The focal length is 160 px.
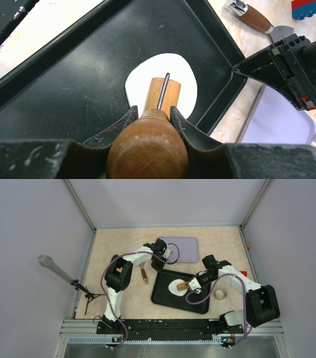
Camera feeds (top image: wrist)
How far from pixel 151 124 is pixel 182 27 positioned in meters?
0.228

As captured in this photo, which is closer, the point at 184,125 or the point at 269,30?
the point at 184,125

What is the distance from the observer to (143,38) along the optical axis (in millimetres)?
238

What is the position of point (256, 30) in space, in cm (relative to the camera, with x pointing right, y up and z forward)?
(20.4, 12.4, 33.1)

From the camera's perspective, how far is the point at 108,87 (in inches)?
8.59

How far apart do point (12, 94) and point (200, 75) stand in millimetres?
255

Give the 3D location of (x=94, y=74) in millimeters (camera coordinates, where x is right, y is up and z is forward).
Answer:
(-84, 21, 211)

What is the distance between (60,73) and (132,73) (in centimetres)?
9.0

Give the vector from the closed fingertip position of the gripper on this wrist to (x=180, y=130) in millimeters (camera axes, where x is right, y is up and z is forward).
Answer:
(17, -3, -57)

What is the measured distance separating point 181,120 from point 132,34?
0.166m

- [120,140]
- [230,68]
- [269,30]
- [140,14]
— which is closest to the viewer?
[120,140]

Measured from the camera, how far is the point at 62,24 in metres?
0.197

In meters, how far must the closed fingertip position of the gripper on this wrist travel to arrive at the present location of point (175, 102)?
0.038

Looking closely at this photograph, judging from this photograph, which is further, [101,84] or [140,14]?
[140,14]

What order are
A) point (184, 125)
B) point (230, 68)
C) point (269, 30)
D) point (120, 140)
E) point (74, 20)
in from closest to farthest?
point (120, 140)
point (184, 125)
point (74, 20)
point (230, 68)
point (269, 30)

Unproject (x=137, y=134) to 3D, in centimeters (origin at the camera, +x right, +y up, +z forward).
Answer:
(-0.9, -1.8, 6.7)

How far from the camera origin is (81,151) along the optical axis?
0.033 m

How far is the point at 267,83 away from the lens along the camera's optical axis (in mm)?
249

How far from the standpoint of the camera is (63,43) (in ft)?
0.600

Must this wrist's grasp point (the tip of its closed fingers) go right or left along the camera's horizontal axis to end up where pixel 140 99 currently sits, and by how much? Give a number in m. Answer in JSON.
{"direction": "left", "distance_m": 0.022}

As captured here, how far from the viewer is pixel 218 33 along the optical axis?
277 millimetres

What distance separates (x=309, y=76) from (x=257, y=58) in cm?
6.7

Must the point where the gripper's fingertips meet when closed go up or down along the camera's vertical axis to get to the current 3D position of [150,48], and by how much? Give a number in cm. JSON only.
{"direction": "up", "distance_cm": 8.4}

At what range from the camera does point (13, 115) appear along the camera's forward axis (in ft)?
0.581

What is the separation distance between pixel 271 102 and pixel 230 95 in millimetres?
130

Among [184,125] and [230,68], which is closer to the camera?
[184,125]

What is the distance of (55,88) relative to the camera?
0.193 metres
